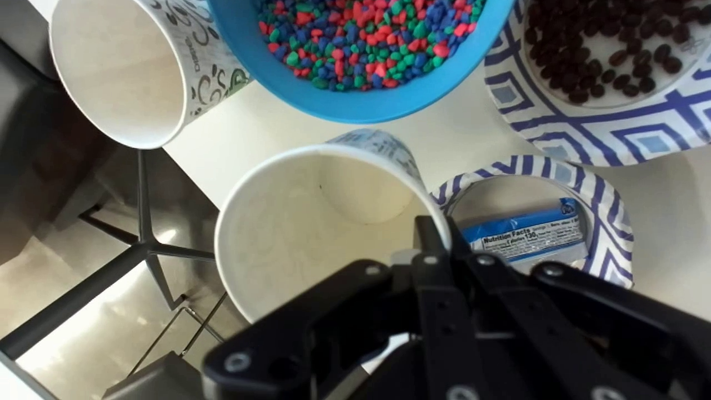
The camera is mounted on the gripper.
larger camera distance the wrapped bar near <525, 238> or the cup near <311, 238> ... The wrapped bar.
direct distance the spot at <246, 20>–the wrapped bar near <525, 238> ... 24 centimeters.
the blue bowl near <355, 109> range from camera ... 26 centimeters.
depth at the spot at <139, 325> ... 179 centimeters.
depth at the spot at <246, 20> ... 26 centimeters.
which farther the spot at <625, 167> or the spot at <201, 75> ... The spot at <625, 167>.
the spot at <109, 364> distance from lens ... 203 centimeters.
